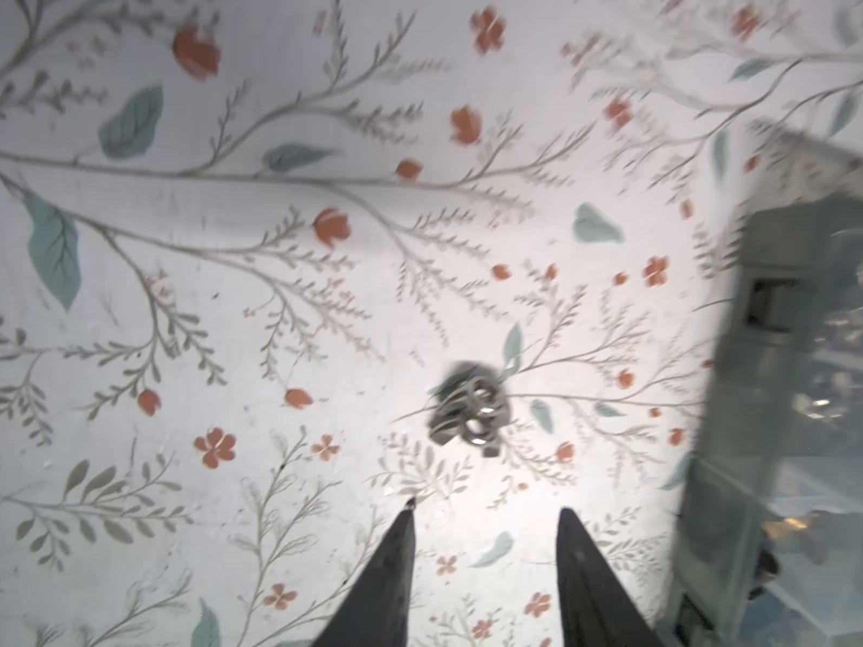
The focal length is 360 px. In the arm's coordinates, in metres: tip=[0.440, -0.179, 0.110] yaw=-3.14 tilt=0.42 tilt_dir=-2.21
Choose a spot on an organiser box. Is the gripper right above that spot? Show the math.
Organiser box: at (795, 392)
Going straight down, the gripper lands at: (433, 405)
Error right in the picture: about 0.175 m
Error up in the picture: about 0.007 m
Picture right, in the arm's axes = (cos(yaw), sin(yaw)) = (cos(-3.14), sin(-3.14)) = (-1.000, -0.002)
Picture up, in the arm's axes = (-sin(yaw), cos(yaw)) = (0.002, -1.000)
Move = error right * picture right + error up * picture up = 0.175 * (-1.000, -0.002) + 0.007 * (0.002, -1.000) = (-0.175, -0.007) m
New position = tip + move = (0.440, -0.179) + (-0.175, -0.007) = (0.265, -0.186) m
Length of the move = sqrt((-0.175)^2 + (-0.007)^2) = 0.175 m
Lined up (within 0.02 m)? 0.175 >= 0.02, so no
